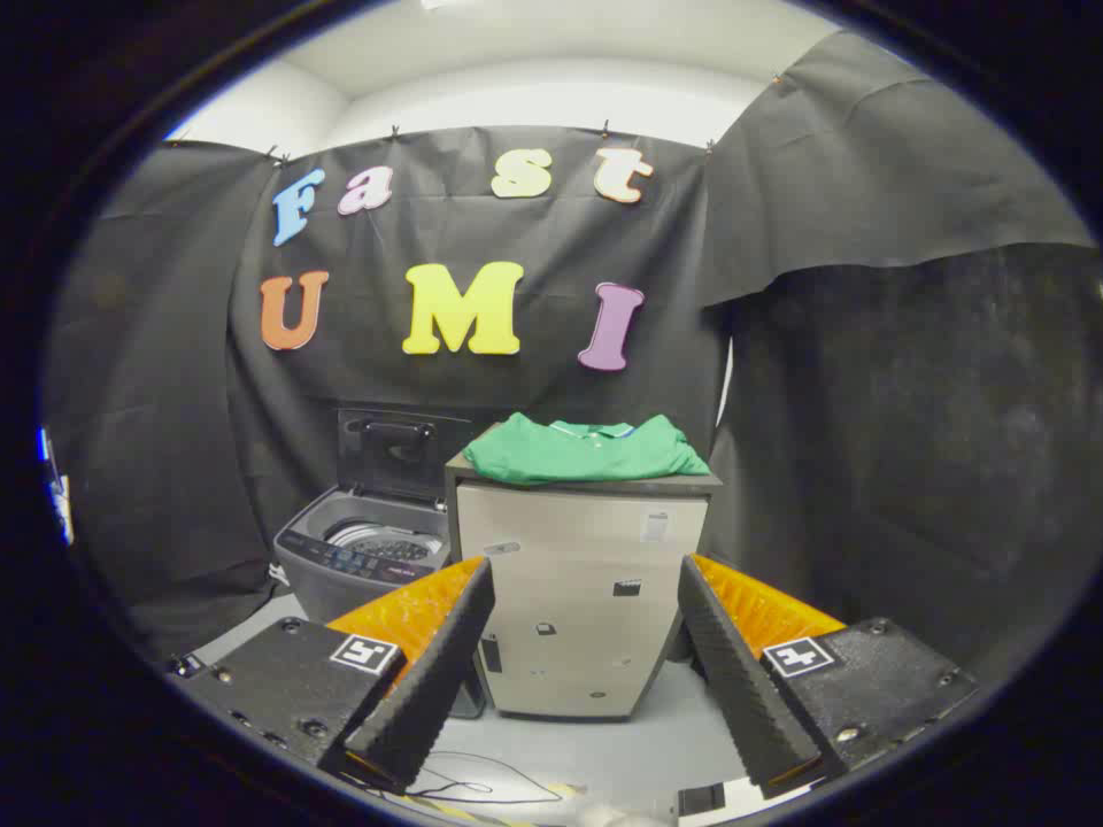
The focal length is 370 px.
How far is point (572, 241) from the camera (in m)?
0.98
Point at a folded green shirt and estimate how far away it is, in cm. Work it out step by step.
Pixel: (589, 450)
Endpoints: (463, 449), (694, 449)
Size in pixels = 694 − 463 = 231 px
Actual size ≈ 33.1 cm
Distance from the camera = focal length × actual size ÷ size in pixels = 370 × 33.1 ÷ 231 = 53.0 cm
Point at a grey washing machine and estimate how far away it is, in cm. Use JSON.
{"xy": [355, 557], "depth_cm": 52.1}
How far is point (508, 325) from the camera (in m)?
1.02
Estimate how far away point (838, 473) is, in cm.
58.9
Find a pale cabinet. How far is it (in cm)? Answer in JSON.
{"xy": [579, 599], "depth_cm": 51.7}
